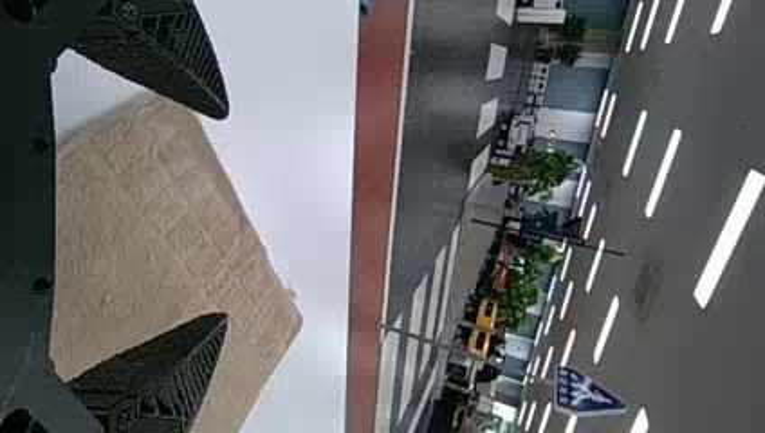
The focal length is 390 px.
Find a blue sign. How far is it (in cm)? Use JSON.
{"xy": [585, 399], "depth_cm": 290.7}
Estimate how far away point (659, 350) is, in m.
4.224
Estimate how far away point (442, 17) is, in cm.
349.4
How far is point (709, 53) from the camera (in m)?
4.826
